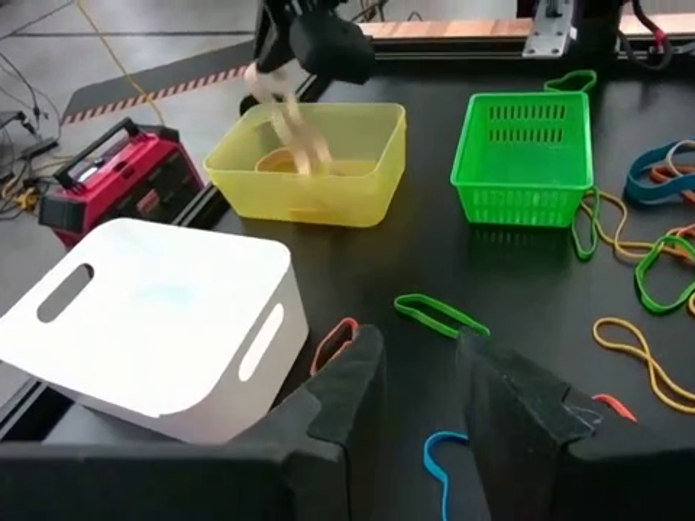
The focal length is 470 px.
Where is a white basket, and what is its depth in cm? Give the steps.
Pixel: (159, 340)
Edge pixels: (47, 273), (291, 365)
Apparent size = sqrt((291 - 47)^2 + (365 - 273)^2) = 261 px
True size: about 21.0 cm
Distance from the camera = focal length * true size / apparent size = 470 * 21.0 / 261 = 37.8 cm
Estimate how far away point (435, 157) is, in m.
0.52
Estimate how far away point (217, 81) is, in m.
2.79
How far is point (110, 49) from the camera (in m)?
3.31
